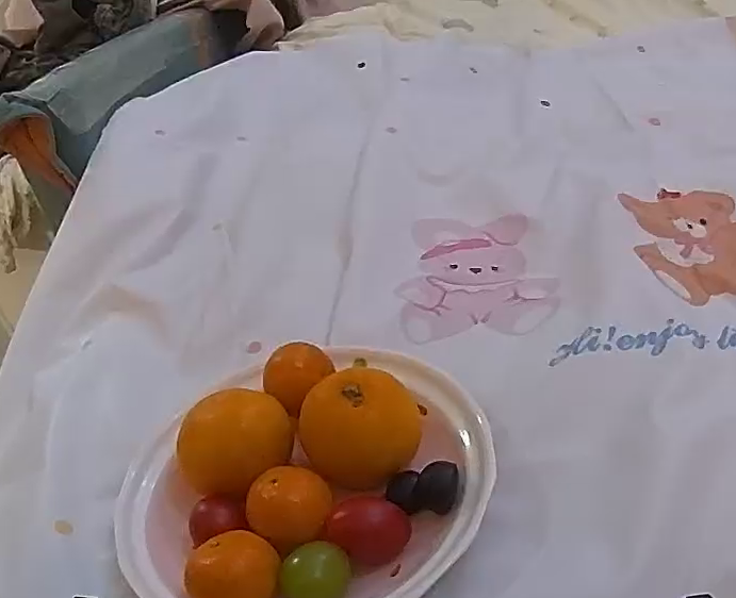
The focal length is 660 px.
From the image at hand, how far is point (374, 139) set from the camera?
24.72 inches

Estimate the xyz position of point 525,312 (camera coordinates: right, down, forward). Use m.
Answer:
(0.099, 0.007, 0.407)

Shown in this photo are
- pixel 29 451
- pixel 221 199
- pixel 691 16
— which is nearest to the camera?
pixel 29 451

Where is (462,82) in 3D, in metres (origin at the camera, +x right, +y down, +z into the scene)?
(0.110, -0.265, 0.759)

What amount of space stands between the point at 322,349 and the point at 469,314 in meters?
0.098

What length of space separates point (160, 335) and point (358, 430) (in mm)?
224

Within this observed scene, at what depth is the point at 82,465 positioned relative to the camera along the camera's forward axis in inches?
14.17

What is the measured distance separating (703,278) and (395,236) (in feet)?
0.770

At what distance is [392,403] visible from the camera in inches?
12.66

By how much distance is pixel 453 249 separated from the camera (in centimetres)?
48.7

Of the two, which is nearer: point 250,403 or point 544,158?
point 250,403

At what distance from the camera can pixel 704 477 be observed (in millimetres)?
264

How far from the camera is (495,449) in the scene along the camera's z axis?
322 mm

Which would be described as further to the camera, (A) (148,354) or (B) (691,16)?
(B) (691,16)

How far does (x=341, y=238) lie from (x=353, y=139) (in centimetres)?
18.4

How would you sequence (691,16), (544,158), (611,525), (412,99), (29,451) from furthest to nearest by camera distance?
(691,16), (412,99), (544,158), (29,451), (611,525)

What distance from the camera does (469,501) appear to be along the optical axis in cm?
28.6

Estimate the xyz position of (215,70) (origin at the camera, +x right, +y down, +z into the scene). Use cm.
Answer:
(-19.8, -30.5, 81.2)

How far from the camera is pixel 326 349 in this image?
1.295 feet

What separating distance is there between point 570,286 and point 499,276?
0.054 m

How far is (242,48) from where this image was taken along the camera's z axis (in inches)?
40.62

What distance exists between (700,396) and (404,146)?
0.394 meters
